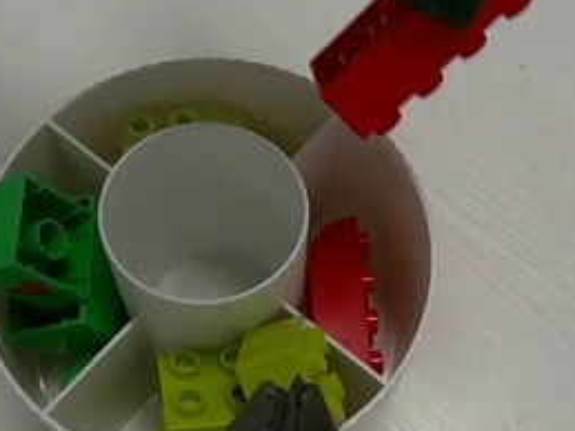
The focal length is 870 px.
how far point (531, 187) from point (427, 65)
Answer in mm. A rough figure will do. 184 millimetres
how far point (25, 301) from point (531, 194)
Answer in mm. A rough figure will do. 237 millimetres
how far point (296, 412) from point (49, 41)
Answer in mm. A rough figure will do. 353 millimetres
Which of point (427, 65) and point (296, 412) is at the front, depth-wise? Point (296, 412)
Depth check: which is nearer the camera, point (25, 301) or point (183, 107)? Point (25, 301)
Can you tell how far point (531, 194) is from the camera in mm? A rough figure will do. 407 millimetres
